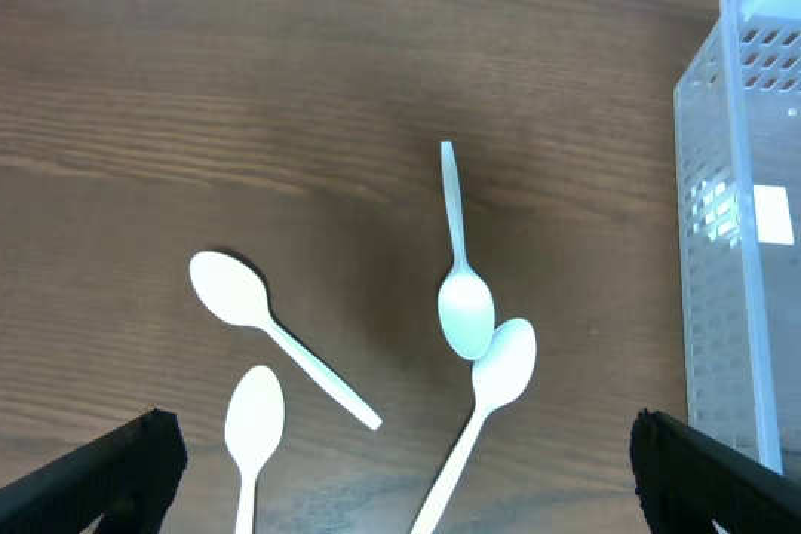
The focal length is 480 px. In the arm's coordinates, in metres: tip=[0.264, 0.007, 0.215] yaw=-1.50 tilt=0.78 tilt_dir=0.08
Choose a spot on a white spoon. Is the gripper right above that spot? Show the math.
White spoon: pixel (465, 298)
Going straight down, the gripper lands at: (402, 433)
Gap right in the picture ≈ 0.041 m
Gap up in the picture ≈ 0.086 m
Picture right, in the arm's axes = (cos(yaw), sin(yaw)) = (cos(-1.50), sin(-1.50)) = (0.071, -0.997)
Picture up, in the arm's axes = (-sin(yaw), cos(yaw)) = (0.997, 0.071)
Move = gap right × picture right + gap up × picture up = 0.041 × (0.071, -0.997) + 0.086 × (0.997, 0.071) = (0.089, -0.035) m
New position = tip + move = (0.264, 0.007) + (0.089, -0.035) = (0.353, -0.028) m
Distance to move = √(0.089² + (-0.035)²) = 0.096 m
Lined up (within 0.02 m)? 0.096 ≥ 0.02, so no
